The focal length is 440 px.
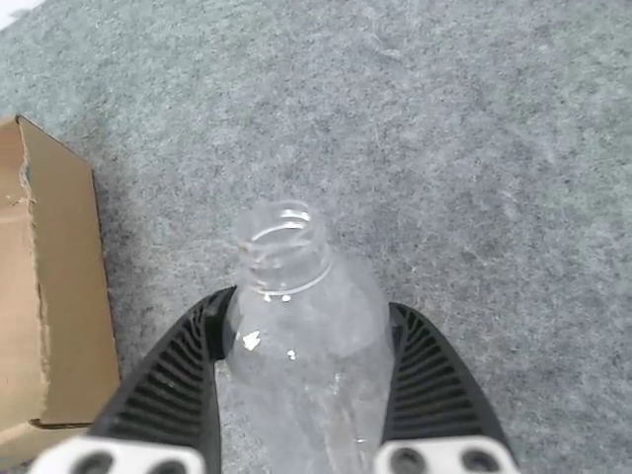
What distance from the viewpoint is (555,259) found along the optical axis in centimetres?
19.4

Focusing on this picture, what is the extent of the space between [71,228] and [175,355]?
0.16 metres

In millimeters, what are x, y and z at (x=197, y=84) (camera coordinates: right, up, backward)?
(-82, 98, -285)

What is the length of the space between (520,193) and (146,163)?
0.695 ft

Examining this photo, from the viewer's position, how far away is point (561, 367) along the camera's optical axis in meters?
0.18

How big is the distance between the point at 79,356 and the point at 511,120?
0.760 feet

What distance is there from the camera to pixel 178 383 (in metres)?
0.10

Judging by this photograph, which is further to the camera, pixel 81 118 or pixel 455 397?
pixel 81 118

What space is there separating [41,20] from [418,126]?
32.2 cm

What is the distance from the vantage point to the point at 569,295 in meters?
0.19

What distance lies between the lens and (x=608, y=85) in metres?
0.21

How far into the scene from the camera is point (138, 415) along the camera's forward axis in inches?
3.35

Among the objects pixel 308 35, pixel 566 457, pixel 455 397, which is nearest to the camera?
pixel 455 397

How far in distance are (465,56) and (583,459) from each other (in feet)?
0.65

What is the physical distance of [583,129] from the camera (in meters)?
0.21

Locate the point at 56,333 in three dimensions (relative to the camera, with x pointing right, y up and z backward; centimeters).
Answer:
(-11.5, -4.1, -19.2)

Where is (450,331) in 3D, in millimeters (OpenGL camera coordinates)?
(55, -41, -195)

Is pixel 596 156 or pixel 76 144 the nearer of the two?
pixel 596 156

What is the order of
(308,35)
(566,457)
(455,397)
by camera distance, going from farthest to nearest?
(308,35) → (566,457) → (455,397)

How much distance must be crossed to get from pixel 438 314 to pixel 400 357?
9.8 cm

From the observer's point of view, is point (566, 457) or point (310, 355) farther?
point (566, 457)

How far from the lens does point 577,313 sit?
18.5 centimetres

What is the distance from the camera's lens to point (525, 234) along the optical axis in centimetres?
20.1
